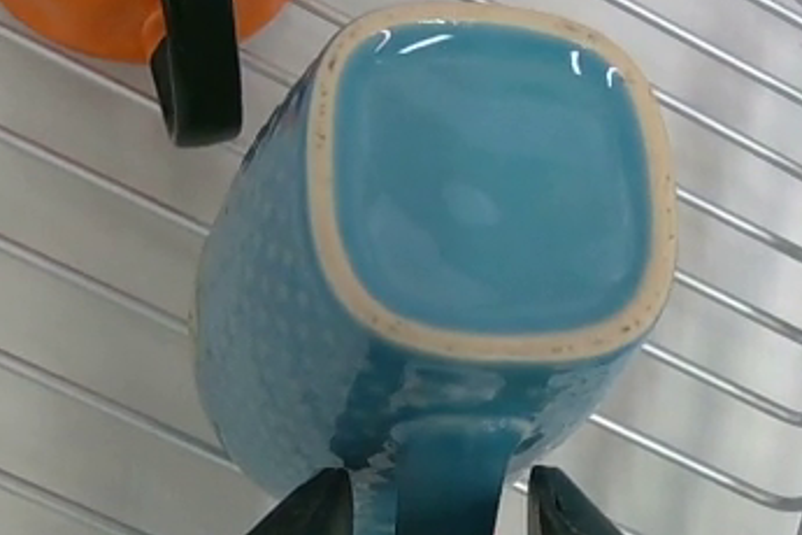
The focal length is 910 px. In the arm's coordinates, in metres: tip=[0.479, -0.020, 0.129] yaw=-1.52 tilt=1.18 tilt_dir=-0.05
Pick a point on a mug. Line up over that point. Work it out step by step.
Mug: at (442, 247)
Where the gripper would land: (436, 492)
Offset right in the picture ≈ -0.009 m
Offset up in the picture ≈ 0.021 m
Picture right, in the arm's axes = (cos(yaw), sin(yaw)) = (cos(-1.52), sin(-1.52)) = (0.051, -0.999)
Picture up, in the arm's axes = (-sin(yaw), cos(yaw)) = (0.999, 0.051)
Move = offset right * picture right + offset up * picture up = -0.009 * (0.051, -0.999) + 0.021 * (0.999, 0.051) = (0.021, 0.010) m
Goal = tip + move = (0.479, -0.020) + (0.021, 0.010) = (0.500, -0.010) m
Distance to move = sqrt(0.021^2 + 0.010^2) = 0.023 m
Lined up before moving (within 0.02 m)? 0.023 >= 0.02, so no
